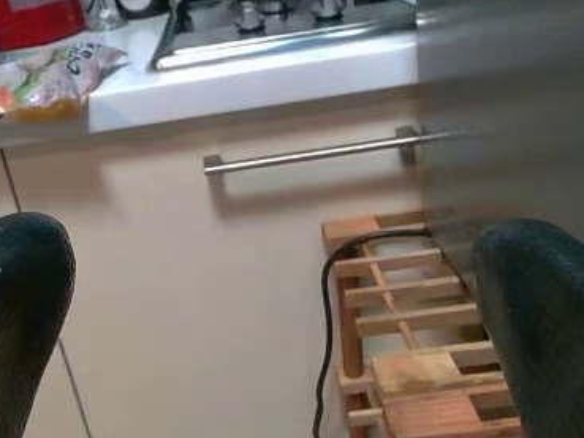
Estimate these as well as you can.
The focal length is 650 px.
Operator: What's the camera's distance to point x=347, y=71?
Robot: About 561 mm
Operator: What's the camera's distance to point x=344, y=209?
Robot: About 633 mm
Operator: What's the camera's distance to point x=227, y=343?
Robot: About 682 mm
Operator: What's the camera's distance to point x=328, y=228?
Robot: About 624 mm
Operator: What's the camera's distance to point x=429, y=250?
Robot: About 572 mm
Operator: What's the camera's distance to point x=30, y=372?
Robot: About 83 mm
